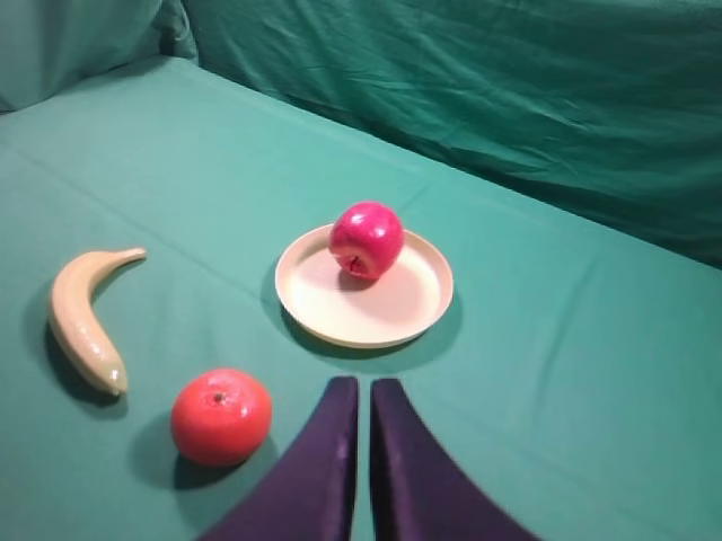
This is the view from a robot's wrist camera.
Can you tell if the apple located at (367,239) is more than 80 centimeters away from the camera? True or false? false
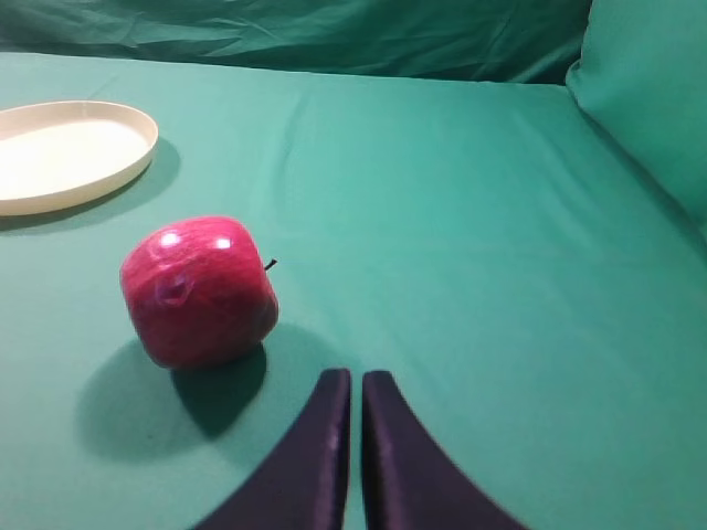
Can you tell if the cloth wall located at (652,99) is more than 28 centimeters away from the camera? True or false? true
